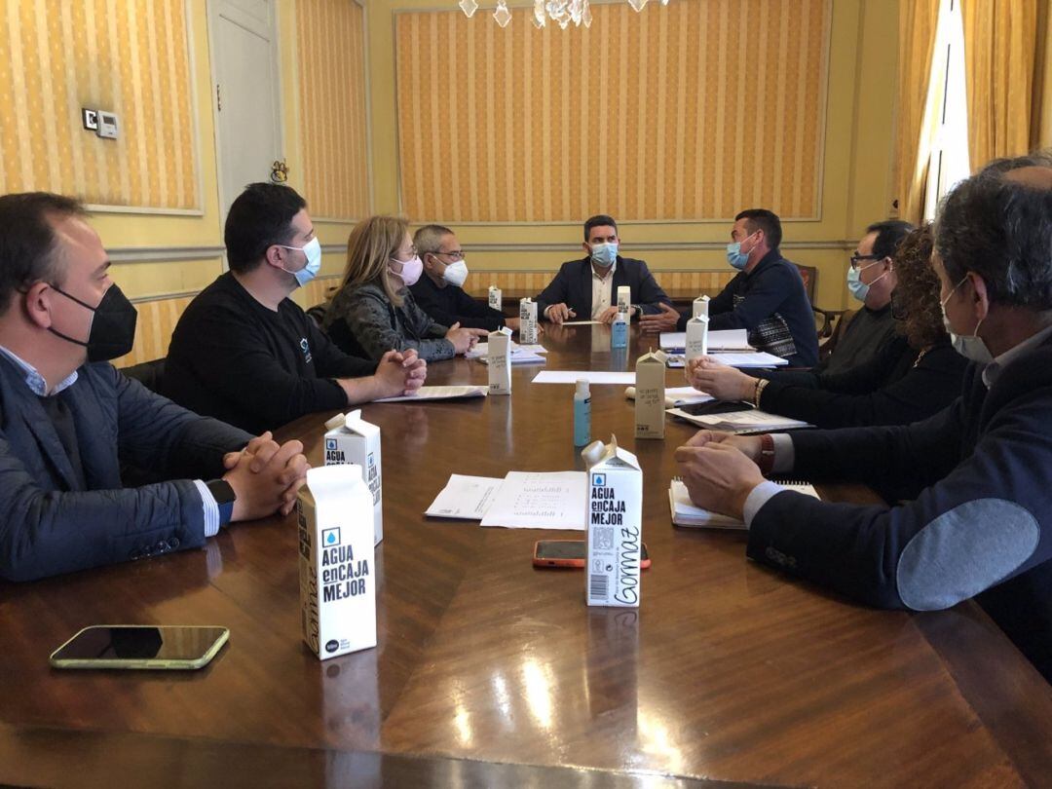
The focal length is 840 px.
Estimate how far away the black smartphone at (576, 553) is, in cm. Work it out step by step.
Opposite edges: (532, 554), (649, 555)
Physical size parallel to the image plane ≈ 16.5 cm
Size in pixels = √((649 - 532)² + (555 - 554)²) = 117 px
Depth = focal length × physical size / size in pixels = 840 × 16.5 / 117 = 118.5 cm
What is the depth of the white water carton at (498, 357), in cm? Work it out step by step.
Opposite edges: (500, 329), (499, 395)
Physical size parallel to the image plane ≈ 19.1 cm
Size in pixels = √((500 - 499)² + (395 - 329)²) = 66 px
Depth = focal length × physical size / size in pixels = 840 × 19.1 / 66 = 243.1 cm
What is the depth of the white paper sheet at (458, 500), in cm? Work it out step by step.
Opposite edges: (424, 513), (502, 479)
Physical size parallel to the image plane ≈ 15.0 cm
Size in pixels = √((502 - 424)² + (513 - 479)²) = 85 px
Depth = focal length × physical size / size in pixels = 840 × 15.0 / 85 = 148.2 cm
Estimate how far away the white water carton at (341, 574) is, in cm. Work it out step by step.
Opposite edges: (335, 464), (341, 656)
Physical size parallel to the image plane ≈ 20.5 cm
Size in pixels = √((341 - 335)² + (656 - 464)²) = 192 px
Depth = focal length × physical size / size in pixels = 840 × 20.5 / 192 = 89.7 cm
